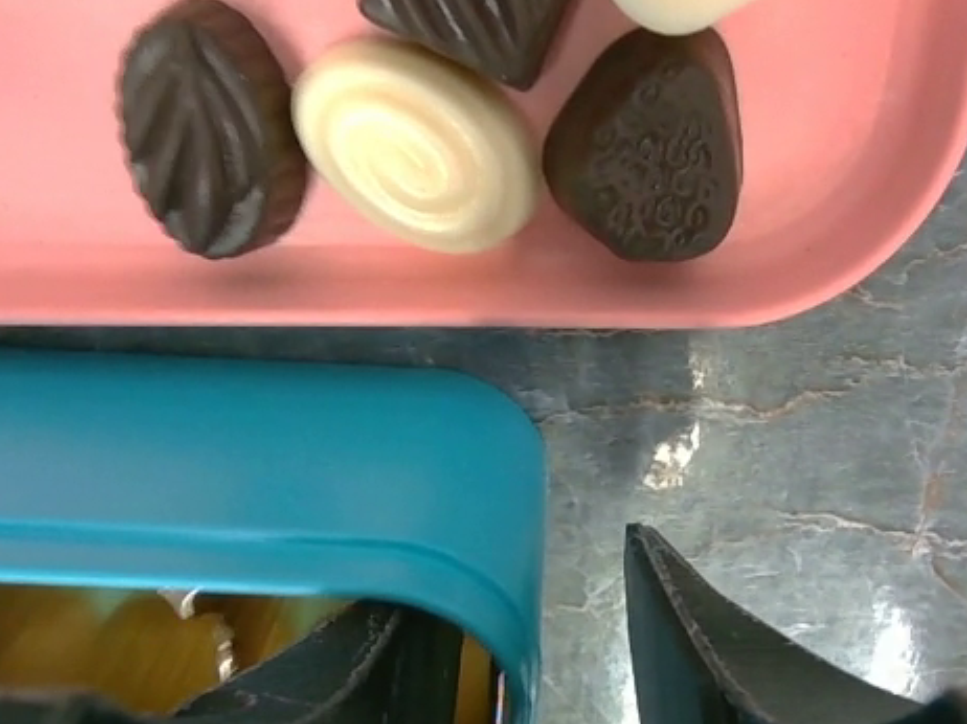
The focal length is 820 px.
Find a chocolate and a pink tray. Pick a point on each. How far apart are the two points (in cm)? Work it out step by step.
Chocolate: pixel (645, 134), depth ~ 11.4 cm
Pink tray: pixel (17, 216), depth ~ 13.4 cm
Gap in the image plane ~ 10.2 cm
Depth gap = 13.4 - 11.4 = 2.0 cm
Straight-line distance = sqrt(gap in the image plane**2 + depth gap**2) = sqrt(10.2**2 + 2.0**2) = 10.4 cm
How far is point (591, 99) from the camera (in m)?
0.12
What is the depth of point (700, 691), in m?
0.08
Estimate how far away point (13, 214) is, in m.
0.13
